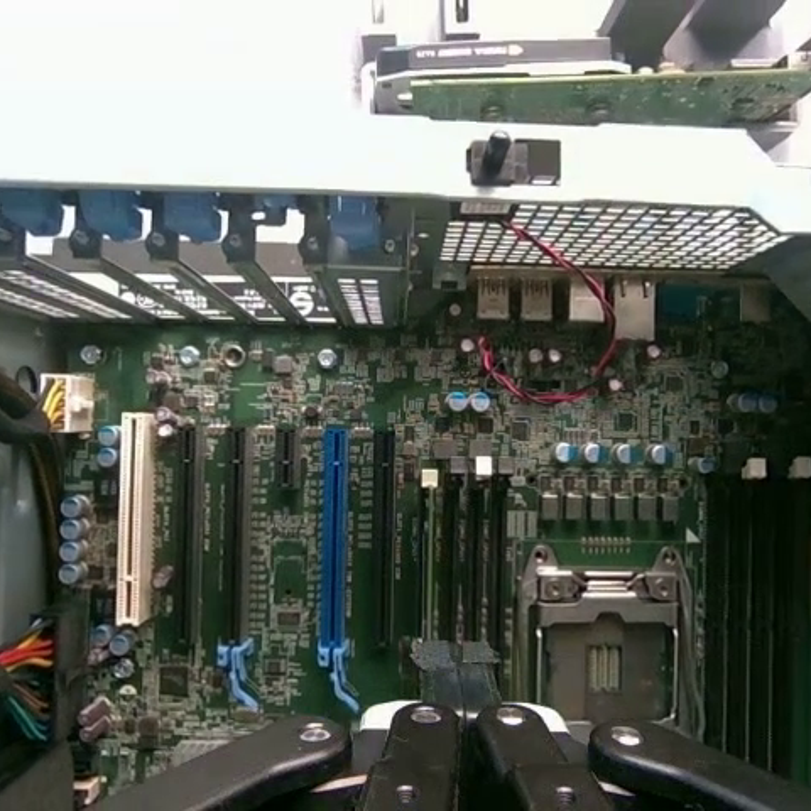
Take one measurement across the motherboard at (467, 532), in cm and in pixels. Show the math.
Real size ≈ 27.4 cm
Edge pixels: (65, 559), (707, 516)
Size in pixels = √((707 - 65)² + (559 - 516)²) = 643 px
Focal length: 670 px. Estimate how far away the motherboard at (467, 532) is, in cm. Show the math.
Depth = focal length × real size / size in pixels = 670 × 27.4 / 643 = 28.6 cm
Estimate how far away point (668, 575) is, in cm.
28.5
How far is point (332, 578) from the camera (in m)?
0.279
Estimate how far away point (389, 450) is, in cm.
27.9
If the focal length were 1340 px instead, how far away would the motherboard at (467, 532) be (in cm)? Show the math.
Depth = focal length × real size / size in pixels = 1340 × 27.4 / 643 = 57.1 cm
